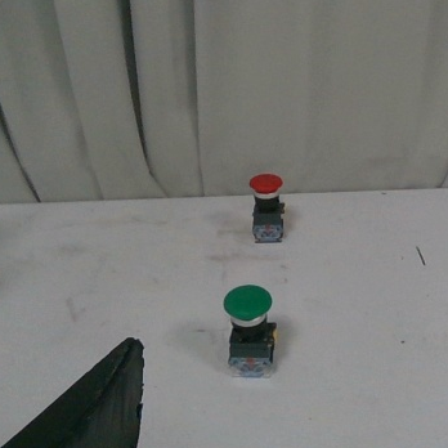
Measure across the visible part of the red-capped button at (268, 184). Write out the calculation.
True size ~ 3.6 cm
Edge pixels: (250, 184), (282, 184)
Apparent size = 282 - 250 = 32 px
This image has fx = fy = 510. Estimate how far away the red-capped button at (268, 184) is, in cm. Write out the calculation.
Distance from the camera = focal length * true size / apparent size = 510 * 3.6 / 32 = 57.4 cm
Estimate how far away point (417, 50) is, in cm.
58.7
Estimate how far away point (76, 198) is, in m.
0.701
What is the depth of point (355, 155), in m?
0.675
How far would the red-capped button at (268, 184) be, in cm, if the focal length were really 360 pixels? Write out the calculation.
Distance from the camera = focal length * true size / apparent size = 360 * 3.6 / 32 = 40.5 cm
